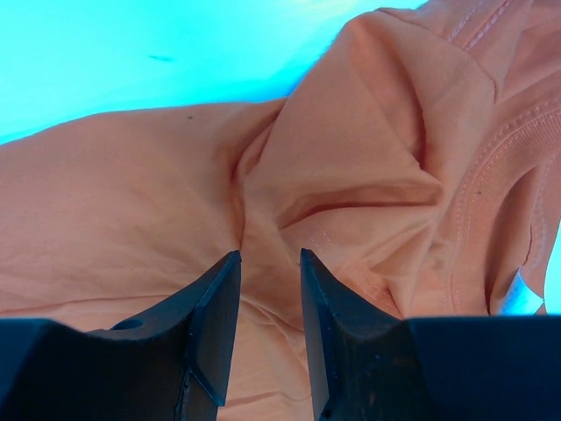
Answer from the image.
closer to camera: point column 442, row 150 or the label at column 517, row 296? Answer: Point column 442, row 150 is the nearer one.
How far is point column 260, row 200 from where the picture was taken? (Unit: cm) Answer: It's roughly 18.4 cm from the lens.
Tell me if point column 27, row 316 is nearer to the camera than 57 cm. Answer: yes
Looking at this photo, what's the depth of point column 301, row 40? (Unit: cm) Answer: It's roughly 16.5 cm from the lens.
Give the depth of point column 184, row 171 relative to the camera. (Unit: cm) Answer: Depth: 19.3 cm.
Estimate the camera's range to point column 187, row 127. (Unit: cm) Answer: 18.5 cm or so.
